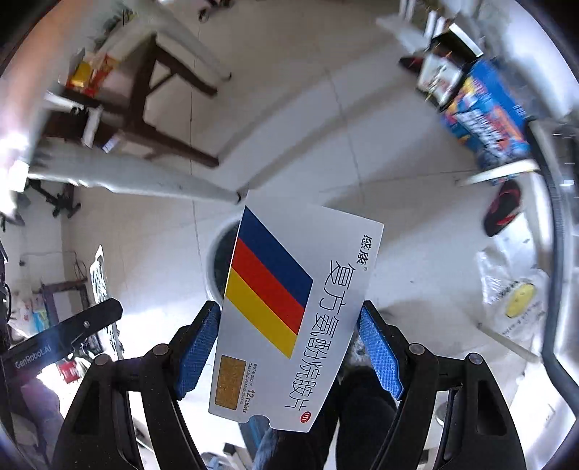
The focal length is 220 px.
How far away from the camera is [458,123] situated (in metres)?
0.444

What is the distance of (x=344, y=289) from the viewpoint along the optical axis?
110 millimetres

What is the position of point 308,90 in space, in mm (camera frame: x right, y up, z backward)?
(75, 546, -647)

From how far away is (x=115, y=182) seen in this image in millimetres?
297

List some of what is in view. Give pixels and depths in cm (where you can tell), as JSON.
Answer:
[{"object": "white medicine box", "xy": [290, 311], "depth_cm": 10.9}, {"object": "bin", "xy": [214, 260], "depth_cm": 47.9}, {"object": "plastic bag", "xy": [514, 293]}]

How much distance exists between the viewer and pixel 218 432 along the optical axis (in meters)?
0.842

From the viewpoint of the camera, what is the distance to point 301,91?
0.656 meters

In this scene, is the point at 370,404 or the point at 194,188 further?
the point at 194,188

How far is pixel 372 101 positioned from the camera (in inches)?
23.13

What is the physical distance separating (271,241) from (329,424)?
0.477 meters

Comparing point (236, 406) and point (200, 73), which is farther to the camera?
point (200, 73)

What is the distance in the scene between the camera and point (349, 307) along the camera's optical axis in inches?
4.37

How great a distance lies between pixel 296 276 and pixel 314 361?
5.1 centimetres

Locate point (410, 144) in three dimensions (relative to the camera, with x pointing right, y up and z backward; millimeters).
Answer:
(379, 314, -566)

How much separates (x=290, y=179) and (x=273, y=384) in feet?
2.101

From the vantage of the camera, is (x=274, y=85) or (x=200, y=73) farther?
(x=200, y=73)

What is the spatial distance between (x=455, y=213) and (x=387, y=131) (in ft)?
1.084

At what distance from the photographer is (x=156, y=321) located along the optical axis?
90.5 centimetres
